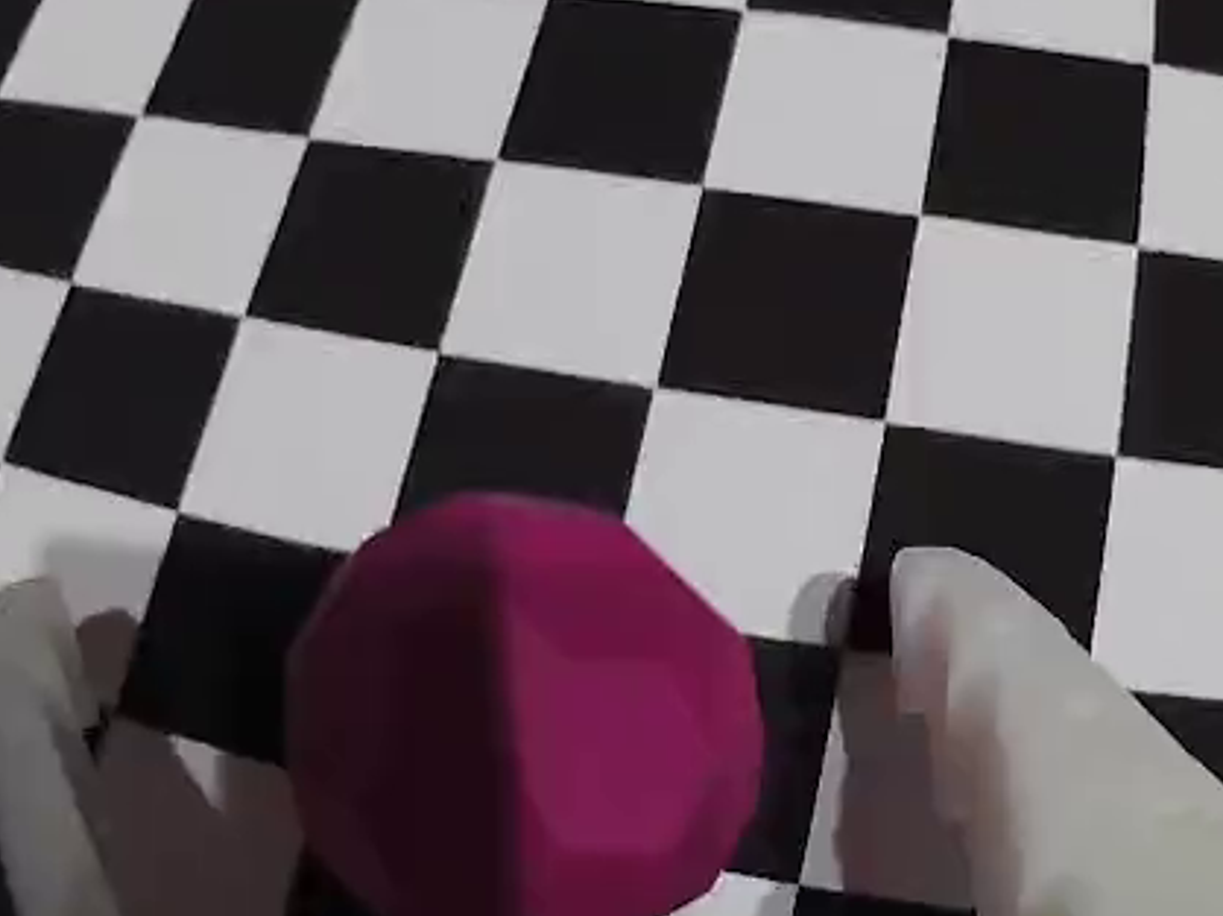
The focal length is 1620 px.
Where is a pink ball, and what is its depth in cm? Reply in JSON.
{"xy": [522, 712], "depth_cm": 9.6}
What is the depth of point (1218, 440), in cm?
13.3
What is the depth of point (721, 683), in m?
0.103
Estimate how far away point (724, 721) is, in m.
0.102
